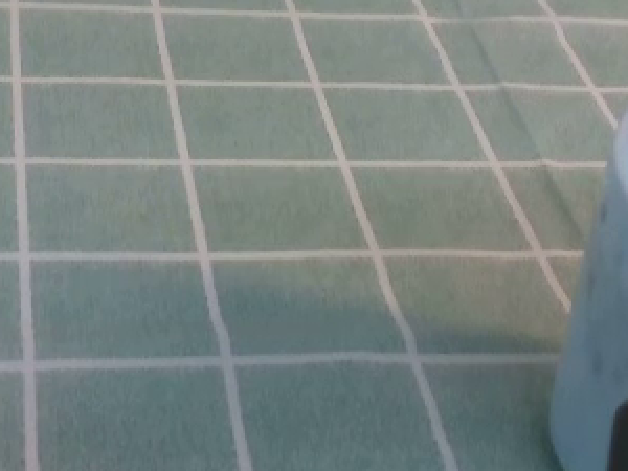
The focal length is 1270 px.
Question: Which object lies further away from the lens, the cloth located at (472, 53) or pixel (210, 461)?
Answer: The cloth located at (472, 53)

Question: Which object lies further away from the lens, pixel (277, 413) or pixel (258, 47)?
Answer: Pixel (258, 47)

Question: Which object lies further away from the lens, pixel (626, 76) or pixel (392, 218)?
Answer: Pixel (626, 76)

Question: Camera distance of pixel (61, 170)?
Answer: About 37.2 centimetres

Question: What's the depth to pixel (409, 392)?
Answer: About 32.6 centimetres

